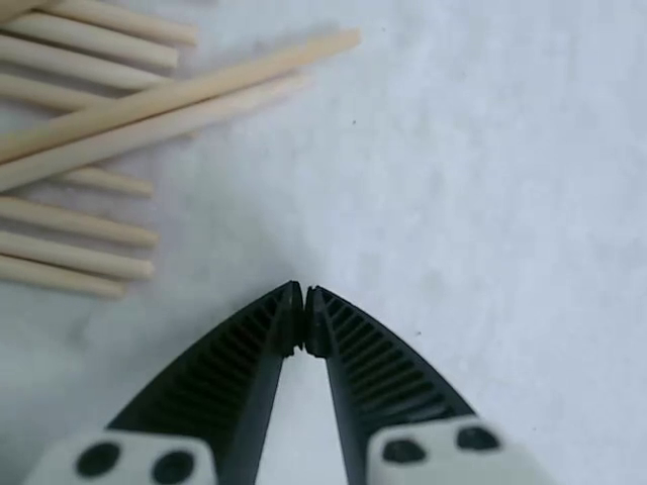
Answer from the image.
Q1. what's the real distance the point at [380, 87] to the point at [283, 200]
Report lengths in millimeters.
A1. 48 millimeters

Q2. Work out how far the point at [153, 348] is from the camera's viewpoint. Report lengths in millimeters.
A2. 133 millimeters

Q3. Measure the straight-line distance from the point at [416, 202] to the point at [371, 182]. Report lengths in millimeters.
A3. 17 millimeters

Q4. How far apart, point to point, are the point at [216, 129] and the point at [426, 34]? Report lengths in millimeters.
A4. 74 millimeters

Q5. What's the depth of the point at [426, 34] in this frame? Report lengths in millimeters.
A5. 148 millimeters

